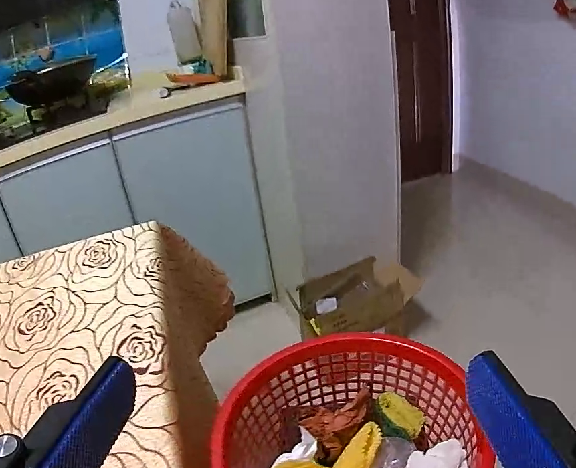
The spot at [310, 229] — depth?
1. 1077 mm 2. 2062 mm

1

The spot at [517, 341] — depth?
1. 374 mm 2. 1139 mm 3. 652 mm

2

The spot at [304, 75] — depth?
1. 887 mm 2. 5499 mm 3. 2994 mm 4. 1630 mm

1

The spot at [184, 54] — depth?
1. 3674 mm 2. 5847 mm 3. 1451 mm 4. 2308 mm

3

